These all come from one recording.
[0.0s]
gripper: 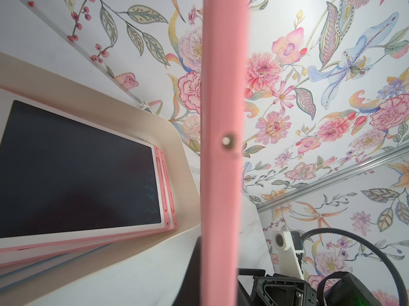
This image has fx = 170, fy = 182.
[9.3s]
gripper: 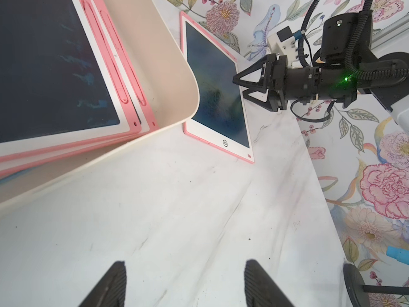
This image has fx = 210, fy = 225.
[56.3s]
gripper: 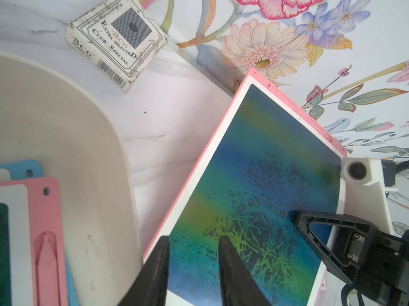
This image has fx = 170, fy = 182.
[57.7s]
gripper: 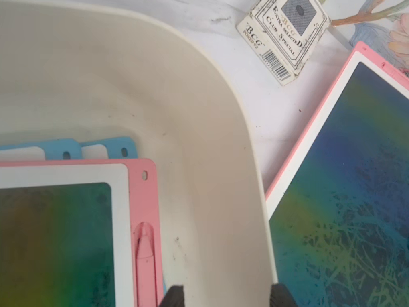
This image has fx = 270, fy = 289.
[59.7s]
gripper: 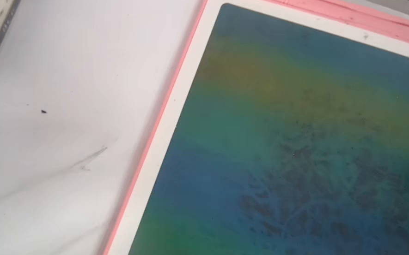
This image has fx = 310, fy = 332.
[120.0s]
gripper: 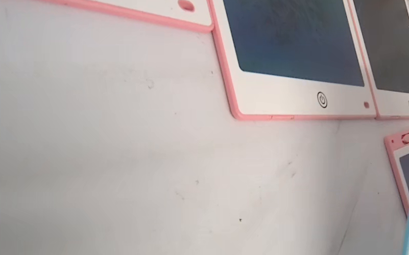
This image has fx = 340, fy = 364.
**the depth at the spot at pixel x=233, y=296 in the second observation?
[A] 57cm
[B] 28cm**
B

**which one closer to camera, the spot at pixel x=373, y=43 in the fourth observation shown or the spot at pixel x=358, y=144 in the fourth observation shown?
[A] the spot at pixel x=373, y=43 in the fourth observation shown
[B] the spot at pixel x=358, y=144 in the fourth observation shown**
B

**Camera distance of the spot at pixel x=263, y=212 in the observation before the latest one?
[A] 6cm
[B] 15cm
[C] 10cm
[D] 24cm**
B

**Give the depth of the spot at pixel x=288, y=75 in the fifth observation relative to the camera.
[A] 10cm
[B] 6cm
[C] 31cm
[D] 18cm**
D

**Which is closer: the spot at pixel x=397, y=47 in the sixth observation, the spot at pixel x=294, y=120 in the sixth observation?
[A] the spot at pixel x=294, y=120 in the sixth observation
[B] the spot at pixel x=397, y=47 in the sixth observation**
A

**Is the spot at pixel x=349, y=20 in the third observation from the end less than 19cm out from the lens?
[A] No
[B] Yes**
A

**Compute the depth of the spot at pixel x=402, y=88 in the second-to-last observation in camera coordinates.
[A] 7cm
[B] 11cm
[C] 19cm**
C

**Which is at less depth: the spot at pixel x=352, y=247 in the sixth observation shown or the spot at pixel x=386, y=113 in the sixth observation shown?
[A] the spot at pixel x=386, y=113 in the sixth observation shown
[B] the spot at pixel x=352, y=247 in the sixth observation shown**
B

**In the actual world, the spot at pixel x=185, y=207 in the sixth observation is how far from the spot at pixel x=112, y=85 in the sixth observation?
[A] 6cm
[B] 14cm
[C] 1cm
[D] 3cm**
A

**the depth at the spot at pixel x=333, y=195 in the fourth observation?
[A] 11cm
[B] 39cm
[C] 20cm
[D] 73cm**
C

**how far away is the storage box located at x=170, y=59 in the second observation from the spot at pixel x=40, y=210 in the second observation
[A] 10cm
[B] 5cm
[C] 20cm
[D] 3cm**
C

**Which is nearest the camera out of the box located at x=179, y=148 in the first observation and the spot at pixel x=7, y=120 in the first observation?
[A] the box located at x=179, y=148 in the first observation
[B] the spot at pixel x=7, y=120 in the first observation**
B

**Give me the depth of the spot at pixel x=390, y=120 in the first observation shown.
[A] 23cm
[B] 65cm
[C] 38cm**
B

